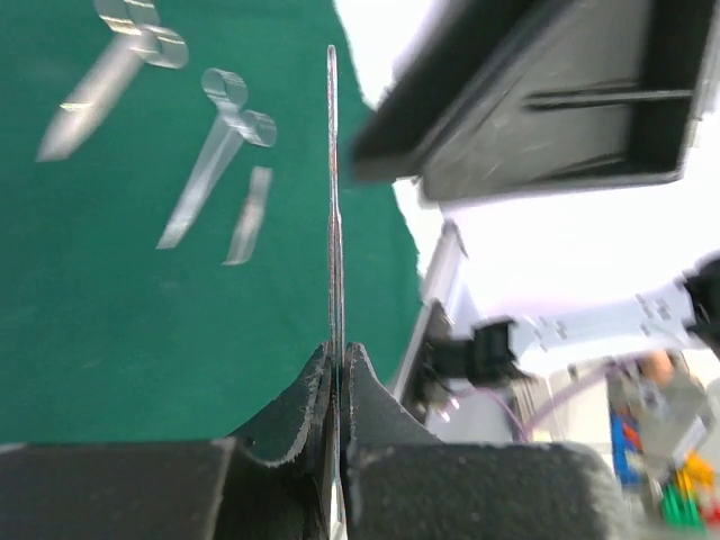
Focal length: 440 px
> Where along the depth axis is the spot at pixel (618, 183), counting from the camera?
12.4cm
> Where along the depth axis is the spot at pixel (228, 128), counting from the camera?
35.2cm
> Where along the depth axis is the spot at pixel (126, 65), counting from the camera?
27.8cm
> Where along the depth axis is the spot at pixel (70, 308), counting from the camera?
23.4cm
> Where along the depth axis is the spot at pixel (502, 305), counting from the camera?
93.2cm
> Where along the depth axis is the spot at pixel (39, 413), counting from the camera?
21.6cm
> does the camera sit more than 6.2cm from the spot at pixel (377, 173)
yep
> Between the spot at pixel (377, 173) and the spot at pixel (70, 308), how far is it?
19.6cm
